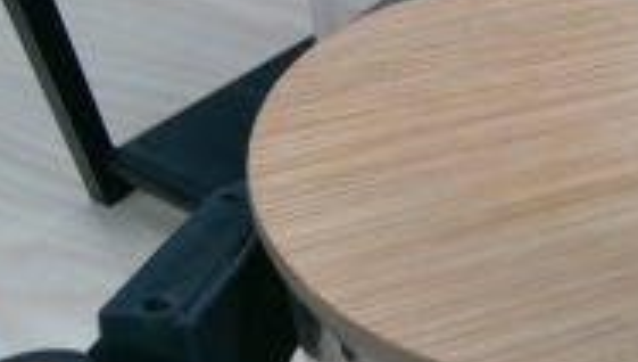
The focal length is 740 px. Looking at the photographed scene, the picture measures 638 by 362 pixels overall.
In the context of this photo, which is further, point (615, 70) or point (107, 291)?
point (107, 291)

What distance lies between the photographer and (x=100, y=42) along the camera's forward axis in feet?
1.24

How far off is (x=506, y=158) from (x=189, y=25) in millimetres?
338

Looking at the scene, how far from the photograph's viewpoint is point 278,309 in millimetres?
83

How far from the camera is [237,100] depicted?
29.1 centimetres

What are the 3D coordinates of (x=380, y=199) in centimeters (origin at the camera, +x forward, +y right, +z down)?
(6.3, 0.5, 0.2)

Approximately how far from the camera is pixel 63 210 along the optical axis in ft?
0.89

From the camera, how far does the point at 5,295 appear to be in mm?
239

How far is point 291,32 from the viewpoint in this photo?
1.197 feet

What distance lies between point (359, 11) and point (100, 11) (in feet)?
0.79

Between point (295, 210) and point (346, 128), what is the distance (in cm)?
1.1

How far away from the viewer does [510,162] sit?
65 mm

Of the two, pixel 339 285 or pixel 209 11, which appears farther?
pixel 209 11

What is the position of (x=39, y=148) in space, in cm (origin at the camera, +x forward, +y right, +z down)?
(30.6, -10.3, -1.2)

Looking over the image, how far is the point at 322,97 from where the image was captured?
2.95 inches

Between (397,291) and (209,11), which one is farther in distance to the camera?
(209,11)

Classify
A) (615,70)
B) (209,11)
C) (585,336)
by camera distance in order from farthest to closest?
1. (209,11)
2. (615,70)
3. (585,336)

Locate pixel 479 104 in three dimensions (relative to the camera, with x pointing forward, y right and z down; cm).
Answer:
(7.1, 1.6, -0.8)

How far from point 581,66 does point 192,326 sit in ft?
0.15

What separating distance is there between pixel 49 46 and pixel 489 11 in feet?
0.60

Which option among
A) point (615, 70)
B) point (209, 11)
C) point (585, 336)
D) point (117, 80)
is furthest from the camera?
point (209, 11)

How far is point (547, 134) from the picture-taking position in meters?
0.07

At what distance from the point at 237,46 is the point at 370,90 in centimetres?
29.3
